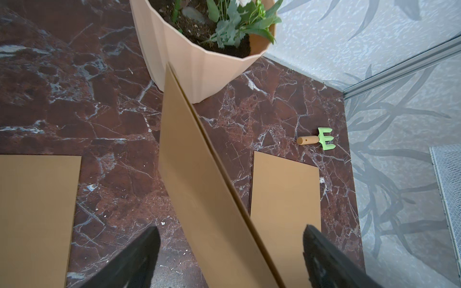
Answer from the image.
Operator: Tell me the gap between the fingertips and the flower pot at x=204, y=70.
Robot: It measures 180 mm.
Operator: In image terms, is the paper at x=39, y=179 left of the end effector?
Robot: Yes.
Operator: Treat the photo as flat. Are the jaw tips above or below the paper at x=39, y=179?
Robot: The jaw tips appear below the paper at x=39, y=179 in the photo.
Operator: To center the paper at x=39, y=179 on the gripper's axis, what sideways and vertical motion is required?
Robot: It's 266 mm left and 56 mm down in the gripper's frame.
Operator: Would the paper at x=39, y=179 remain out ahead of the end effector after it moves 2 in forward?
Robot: Yes.
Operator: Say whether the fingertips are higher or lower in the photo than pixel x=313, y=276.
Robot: The fingertips are higher in the photo.
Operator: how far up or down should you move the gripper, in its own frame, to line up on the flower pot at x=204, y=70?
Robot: Shift 73 mm up.
